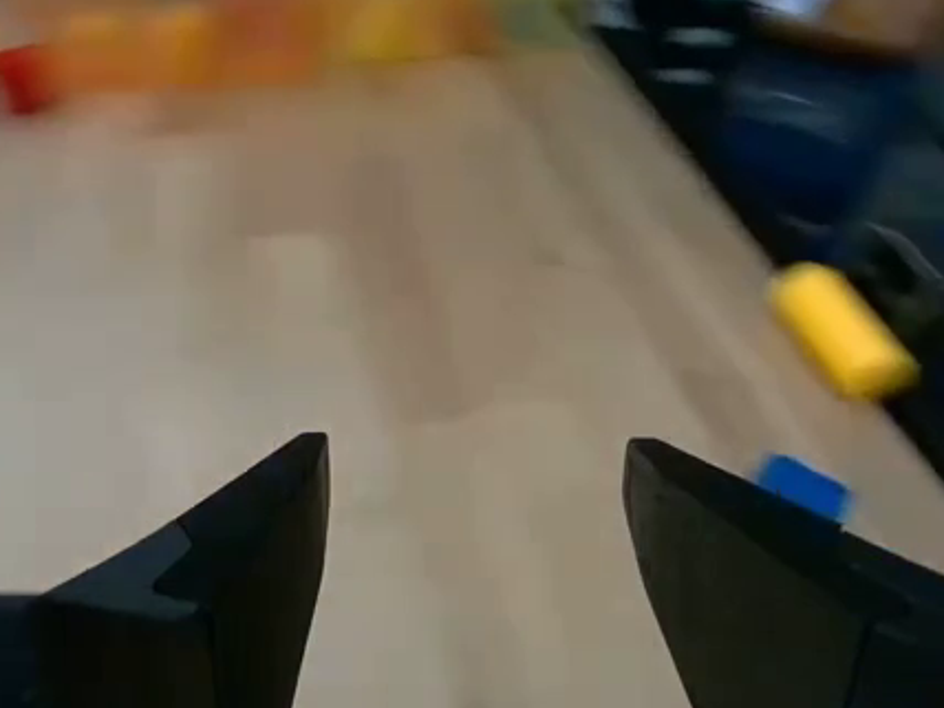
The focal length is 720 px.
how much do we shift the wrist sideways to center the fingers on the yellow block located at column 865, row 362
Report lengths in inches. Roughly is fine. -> right 8
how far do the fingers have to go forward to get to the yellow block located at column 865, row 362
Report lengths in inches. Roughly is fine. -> 8
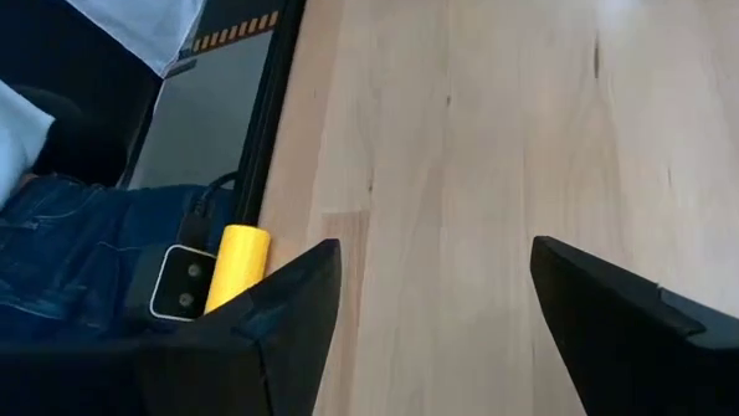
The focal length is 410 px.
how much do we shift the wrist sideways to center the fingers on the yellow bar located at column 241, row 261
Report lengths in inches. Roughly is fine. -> left 4
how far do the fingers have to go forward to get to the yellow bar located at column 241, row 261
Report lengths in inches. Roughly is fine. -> 5
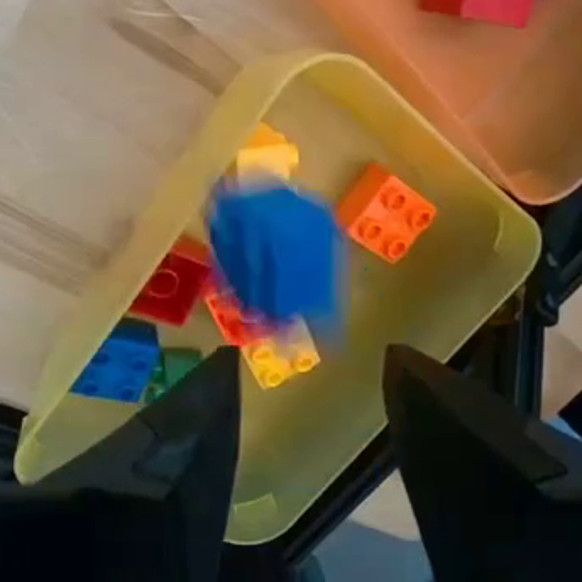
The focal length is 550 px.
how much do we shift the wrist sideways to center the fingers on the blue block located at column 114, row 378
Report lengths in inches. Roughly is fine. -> left 3
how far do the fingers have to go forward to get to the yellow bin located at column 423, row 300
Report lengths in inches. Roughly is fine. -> 5
